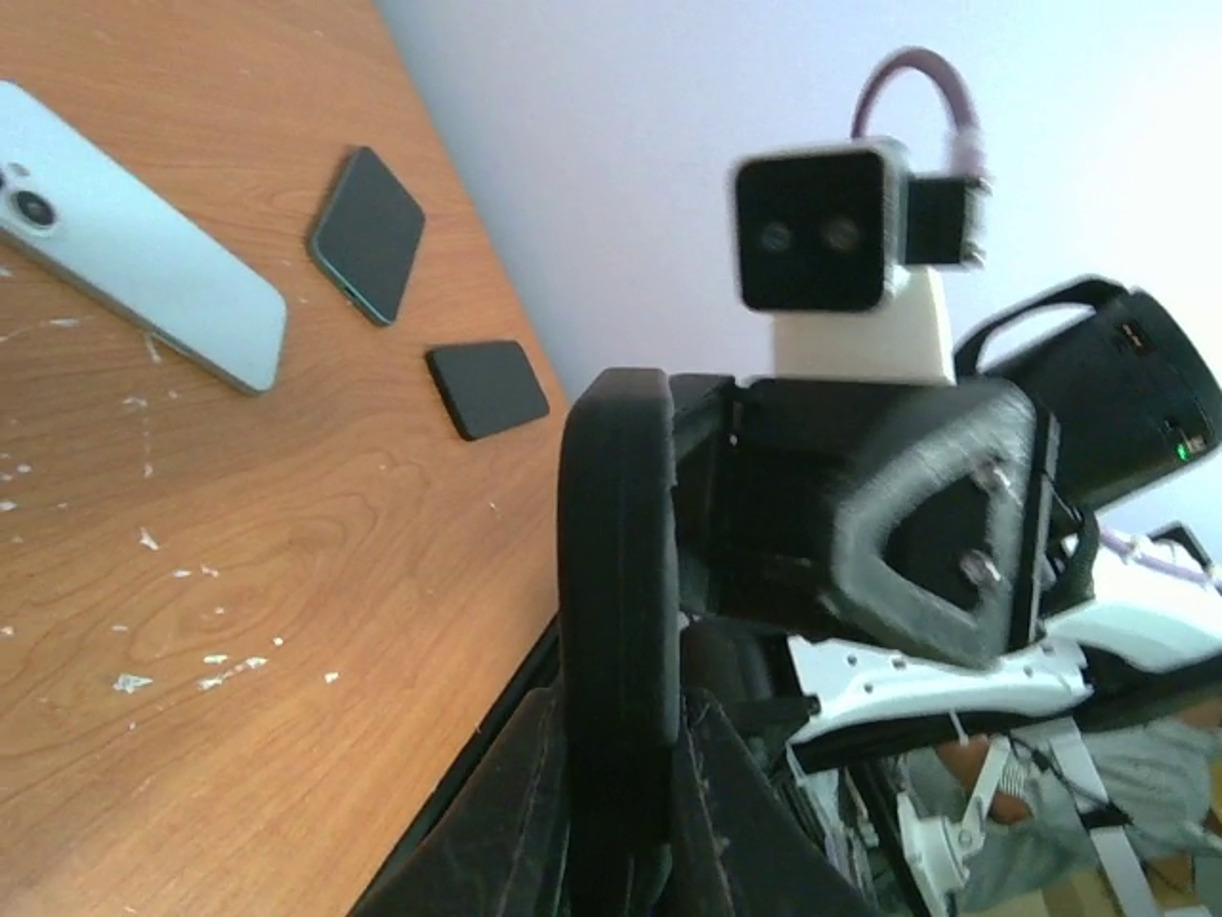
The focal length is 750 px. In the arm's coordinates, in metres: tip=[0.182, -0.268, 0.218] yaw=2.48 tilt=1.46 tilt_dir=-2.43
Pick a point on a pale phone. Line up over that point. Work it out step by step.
Pale phone: pixel (79, 211)
Spot straight below the gripper: left of the picture
Error right in the picture ≈ -0.092 m (as if seen from straight overhead; perspective puts the point's pixel right of the landing spot)
Error up in the picture ≈ 0.243 m
Picture right, in the arm's axes = (cos(yaw), sin(yaw)) = (cos(2.48), sin(2.48)) = (-0.789, 0.614)
Picture up, in the arm's axes = (-sin(yaw), cos(yaw)) = (-0.614, -0.789)
Move = error right · picture right + error up · picture up = -0.092 · (-0.789, 0.614) + 0.243 · (-0.614, -0.789) = (-0.077, -0.248) m
New position = tip + move = (0.182, -0.268) + (-0.077, -0.248) = (0.105, -0.516) m
Distance to move = √((-0.077)² + (-0.248)²) = 0.260 m
Already lined up (within 0.02 m)? 0.260 ≥ 0.02, so no
